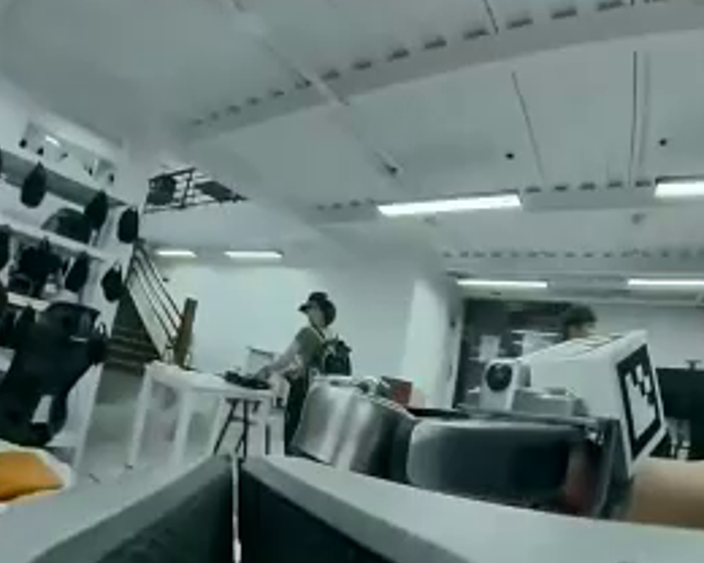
Estimate the real-world distance between pixel (74, 104) and pixel (602, 177). Answer: approximately 4.38 metres
Find the depth of pixel (602, 177). Answer: approximately 3.38 metres
distance from camera to pixel (523, 431)? Answer: approximately 0.17 metres
Estimate the camera's range to pixel (575, 426). Answer: approximately 0.19 metres
closer to camera: pixel (491, 125) or pixel (534, 485)? Answer: pixel (534, 485)
Looking at this photo, what's the depth of pixel (74, 104)? Answer: approximately 2.49 metres
What distance separates pixel (217, 96) from the camera? Answer: approximately 2.87 metres
Say how far pixel (217, 96) is from pixel (534, 485). Answer: approximately 3.29 metres
